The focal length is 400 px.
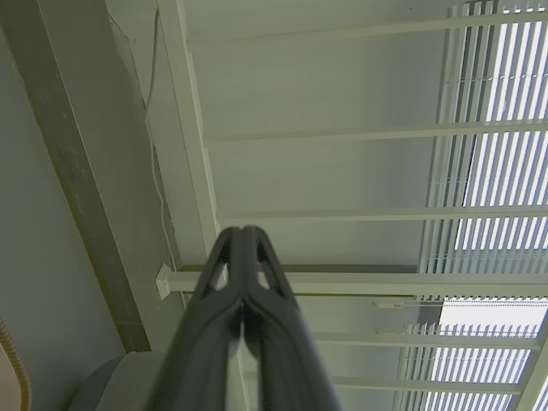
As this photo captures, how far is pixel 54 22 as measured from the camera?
605mm

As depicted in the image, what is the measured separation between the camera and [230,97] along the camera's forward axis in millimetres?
942

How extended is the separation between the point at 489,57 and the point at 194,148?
24.37 inches

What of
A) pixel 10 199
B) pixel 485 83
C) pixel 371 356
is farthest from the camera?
pixel 371 356

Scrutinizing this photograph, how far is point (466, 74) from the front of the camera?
85.6 centimetres

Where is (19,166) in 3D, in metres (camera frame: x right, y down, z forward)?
(-0.421, -0.066, 0.607)

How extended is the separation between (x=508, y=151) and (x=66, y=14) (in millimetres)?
898

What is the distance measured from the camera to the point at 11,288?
1.896 feet

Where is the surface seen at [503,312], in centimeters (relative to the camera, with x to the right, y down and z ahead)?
(59.5, 28.0, 108.5)

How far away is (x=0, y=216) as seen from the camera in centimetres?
56.3

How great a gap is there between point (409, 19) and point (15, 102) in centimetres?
76.4

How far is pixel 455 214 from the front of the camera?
0.88 metres

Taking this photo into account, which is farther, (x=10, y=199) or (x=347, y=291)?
(x=347, y=291)

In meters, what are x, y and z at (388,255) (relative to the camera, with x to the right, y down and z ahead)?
(0.305, 0.135, 1.102)

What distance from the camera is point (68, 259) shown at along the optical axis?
73.3cm

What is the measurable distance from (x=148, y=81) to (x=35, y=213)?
0.44 m

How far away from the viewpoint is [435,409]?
4.087 feet

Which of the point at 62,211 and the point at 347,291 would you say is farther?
the point at 347,291

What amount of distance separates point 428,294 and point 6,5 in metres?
1.03

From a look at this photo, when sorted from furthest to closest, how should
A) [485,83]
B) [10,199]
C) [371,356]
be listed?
[371,356], [485,83], [10,199]

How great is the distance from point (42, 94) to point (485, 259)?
1054 mm

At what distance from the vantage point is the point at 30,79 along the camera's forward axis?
61.5 centimetres

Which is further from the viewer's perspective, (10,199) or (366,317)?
(366,317)
